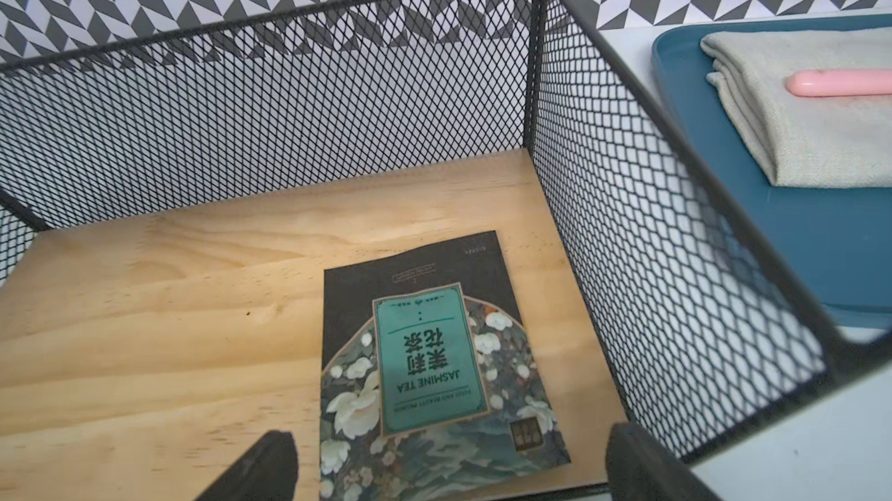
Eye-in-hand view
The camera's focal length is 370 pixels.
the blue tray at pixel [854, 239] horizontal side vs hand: right
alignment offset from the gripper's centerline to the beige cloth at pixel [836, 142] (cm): 21.7 right, then 3.7 up
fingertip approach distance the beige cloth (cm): 13.2
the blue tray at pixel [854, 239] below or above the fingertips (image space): above
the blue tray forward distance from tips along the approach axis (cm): 8.9
